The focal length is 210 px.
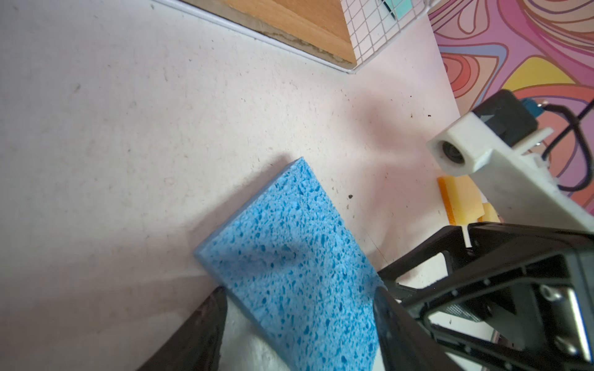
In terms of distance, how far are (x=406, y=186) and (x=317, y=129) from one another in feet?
0.464

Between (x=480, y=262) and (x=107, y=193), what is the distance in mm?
181

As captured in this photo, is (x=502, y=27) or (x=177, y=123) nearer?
(x=177, y=123)

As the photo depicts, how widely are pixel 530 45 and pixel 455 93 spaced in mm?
150

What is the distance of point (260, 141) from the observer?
0.429ft

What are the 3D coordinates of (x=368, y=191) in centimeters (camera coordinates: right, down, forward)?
(6.4, 0.8, 19.2)

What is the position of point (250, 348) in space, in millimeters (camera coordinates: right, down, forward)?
(-24, 76, 102)

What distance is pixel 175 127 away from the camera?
10.2 centimetres

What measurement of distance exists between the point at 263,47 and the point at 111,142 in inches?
4.49

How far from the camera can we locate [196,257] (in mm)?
96

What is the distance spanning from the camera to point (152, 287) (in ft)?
0.275

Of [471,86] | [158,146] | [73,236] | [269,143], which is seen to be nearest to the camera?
[73,236]

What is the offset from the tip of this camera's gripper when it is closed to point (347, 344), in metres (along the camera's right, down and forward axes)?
(0.029, 0.036, 0.024)

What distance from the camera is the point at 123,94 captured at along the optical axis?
92 millimetres

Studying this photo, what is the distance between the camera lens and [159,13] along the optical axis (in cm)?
11.0

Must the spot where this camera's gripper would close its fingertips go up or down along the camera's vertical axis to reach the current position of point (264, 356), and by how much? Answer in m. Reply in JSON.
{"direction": "down", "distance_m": 0.032}

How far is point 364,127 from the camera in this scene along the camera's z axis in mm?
212

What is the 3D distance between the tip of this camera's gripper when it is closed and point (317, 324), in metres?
0.026

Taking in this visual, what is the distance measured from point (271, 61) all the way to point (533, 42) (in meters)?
0.651

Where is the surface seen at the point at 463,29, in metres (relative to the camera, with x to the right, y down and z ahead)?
(0.436, -0.379, 0.549)

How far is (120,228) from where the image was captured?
0.082 meters

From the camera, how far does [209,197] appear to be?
105 millimetres

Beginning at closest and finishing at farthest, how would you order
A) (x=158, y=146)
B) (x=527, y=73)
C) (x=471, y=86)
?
(x=158, y=146) → (x=527, y=73) → (x=471, y=86)

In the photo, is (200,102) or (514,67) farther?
(514,67)

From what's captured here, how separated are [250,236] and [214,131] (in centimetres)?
5.8

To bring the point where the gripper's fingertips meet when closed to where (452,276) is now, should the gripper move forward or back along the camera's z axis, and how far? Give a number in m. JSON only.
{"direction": "forward", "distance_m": 0.020}

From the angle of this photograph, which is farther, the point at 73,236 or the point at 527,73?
the point at 527,73
